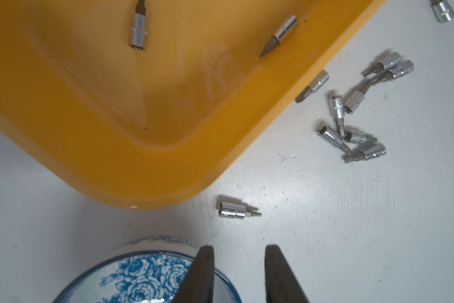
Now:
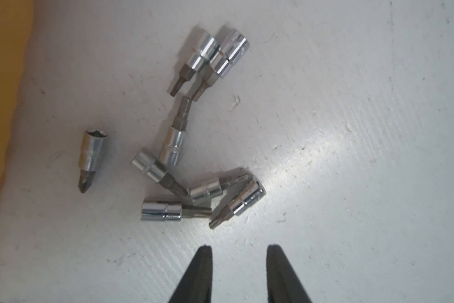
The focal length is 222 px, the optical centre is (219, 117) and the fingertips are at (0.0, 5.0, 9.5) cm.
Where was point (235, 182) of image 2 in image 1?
[370, 141]
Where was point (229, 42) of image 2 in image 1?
[403, 65]
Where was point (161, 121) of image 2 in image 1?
[350, 86]
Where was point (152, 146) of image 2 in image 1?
[343, 96]
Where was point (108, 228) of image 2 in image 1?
[293, 133]
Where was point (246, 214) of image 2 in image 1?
[371, 162]
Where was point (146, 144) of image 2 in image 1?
[341, 94]
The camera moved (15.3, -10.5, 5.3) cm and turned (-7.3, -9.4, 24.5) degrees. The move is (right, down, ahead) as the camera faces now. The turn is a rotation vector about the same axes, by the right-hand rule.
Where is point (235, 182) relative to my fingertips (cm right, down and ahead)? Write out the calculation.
Match in image 1: (370, 141)
Lens distortion: small
Corrected for the turn = (370, 141) rotated by (7.3, 9.4, -24.5) degrees = (422, 31)
Disparity in x = 422 - 235 = 187 px
Pixels from centre = 422 - 219 = 203 px
Depth = (focal length * move right - pixels from centre * move ahead) / disparity = (222 * 15.3 - 203 * 5.3) / 187 = (3396.6 - 1075.9) / 187 = 2320.7 / 187 = 12.4 cm
Right of the camera ≈ 0.9 cm
Down from the camera ≈ 3.4 cm
From the fingertips = (right, down, depth) - fingertips = (0.9, 3.4, 12.4) - (0.0, 5.0, 9.5) = (0.9, -1.6, 2.9) cm
Between the fingers? no
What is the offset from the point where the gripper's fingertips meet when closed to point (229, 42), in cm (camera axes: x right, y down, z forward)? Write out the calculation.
Match in image 1: (403, 65)
Lens distortion: small
Corrected for the turn = (403, 65) rotated by (7.3, 9.4, -24.5) degrees = (433, -76)
Disparity in x = 433 - 229 = 204 px
Pixels from centre = 433 - 219 = 214 px
Depth = (focal length * move right - pixels from centre * move ahead) / disparity = (222 * 15.3 - 214 * 5.3) / 204 = (3396.6 - 1134.2) / 204 = 2262.4 / 204 = 11.1 cm
Right of the camera ≈ 0.5 cm
Down from the camera ≈ -3.5 cm
From the fingertips = (right, down, depth) - fingertips = (0.5, -3.5, 11.1) - (0.0, 5.0, 9.5) = (0.5, -8.5, 1.6) cm
Between the fingers? no
